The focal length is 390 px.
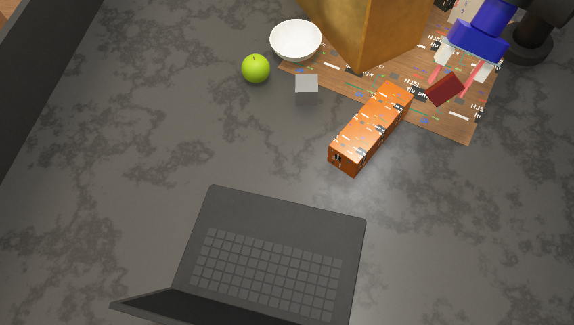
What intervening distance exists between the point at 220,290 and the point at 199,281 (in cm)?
4.4

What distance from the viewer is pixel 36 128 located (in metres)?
0.904

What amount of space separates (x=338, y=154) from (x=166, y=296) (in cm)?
40.2

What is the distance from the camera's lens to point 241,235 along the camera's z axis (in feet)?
2.461

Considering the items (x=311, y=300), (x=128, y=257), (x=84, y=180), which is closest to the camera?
(x=311, y=300)

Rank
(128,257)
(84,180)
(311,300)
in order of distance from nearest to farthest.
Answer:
(311,300) < (128,257) < (84,180)

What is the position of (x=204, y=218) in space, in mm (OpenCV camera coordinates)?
(-163, 110, 771)

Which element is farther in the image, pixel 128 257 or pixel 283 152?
pixel 283 152

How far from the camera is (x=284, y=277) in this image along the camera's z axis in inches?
28.02

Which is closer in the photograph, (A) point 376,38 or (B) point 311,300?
(B) point 311,300

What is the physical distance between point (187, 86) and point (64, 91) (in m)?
0.302

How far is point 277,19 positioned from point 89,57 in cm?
49.7

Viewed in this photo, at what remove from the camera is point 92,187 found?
82.7 centimetres

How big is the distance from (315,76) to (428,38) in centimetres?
33.2

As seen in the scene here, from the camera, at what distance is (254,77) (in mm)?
898

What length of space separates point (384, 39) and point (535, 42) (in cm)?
34.8

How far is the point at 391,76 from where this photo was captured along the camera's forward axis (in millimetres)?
928

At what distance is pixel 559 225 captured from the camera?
2.447 feet

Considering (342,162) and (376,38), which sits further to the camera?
(376,38)

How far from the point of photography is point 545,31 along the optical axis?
85.6 centimetres

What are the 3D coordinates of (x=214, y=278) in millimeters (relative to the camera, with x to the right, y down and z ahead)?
(-132, 213, 715)

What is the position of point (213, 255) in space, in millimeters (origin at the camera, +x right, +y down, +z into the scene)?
(-138, 175, 735)

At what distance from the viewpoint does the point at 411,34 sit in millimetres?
910
